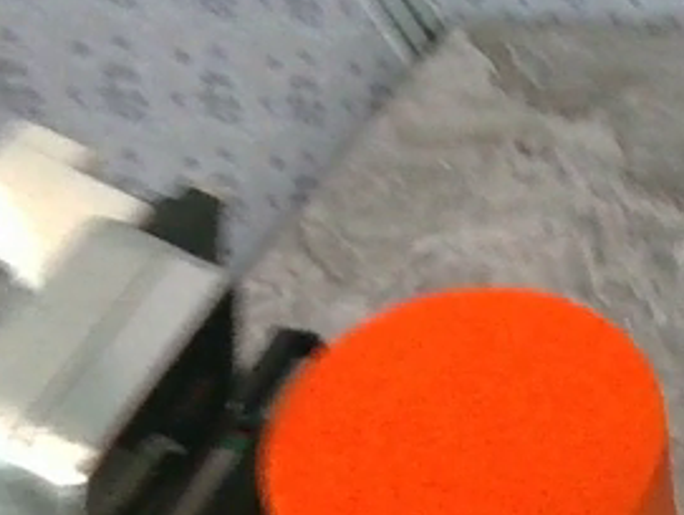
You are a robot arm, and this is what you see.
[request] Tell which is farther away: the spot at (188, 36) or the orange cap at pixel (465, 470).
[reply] spot at (188, 36)
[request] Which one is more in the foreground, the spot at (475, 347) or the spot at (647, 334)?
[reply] spot at (475, 347)
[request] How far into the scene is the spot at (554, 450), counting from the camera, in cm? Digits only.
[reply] 11.2
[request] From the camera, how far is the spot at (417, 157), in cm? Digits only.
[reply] 79.9
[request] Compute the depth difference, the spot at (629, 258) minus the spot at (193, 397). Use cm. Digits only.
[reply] 44.6
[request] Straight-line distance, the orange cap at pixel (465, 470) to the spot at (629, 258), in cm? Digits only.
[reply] 50.2
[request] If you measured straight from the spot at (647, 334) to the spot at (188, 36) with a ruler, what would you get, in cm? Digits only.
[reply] 47.5
